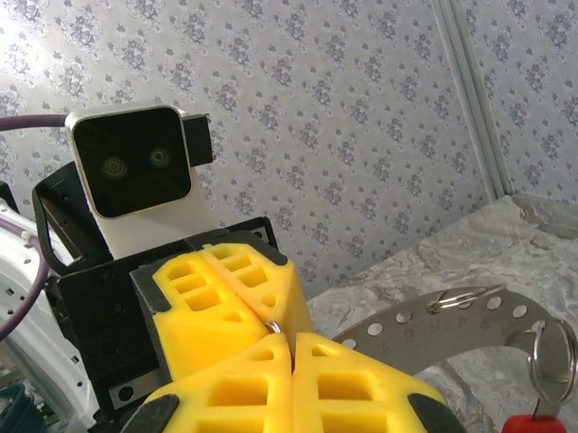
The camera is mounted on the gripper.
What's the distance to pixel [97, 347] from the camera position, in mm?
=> Maybe 149 millimeters.
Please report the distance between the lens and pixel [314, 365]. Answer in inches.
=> Close to 2.9 inches.
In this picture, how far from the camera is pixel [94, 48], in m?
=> Estimated at 0.628 meters.
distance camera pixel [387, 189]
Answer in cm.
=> Looks like 79.5 centimeters.
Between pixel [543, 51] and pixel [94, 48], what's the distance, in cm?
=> They're about 75.7 centimeters apart.
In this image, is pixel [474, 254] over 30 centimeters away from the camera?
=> Yep
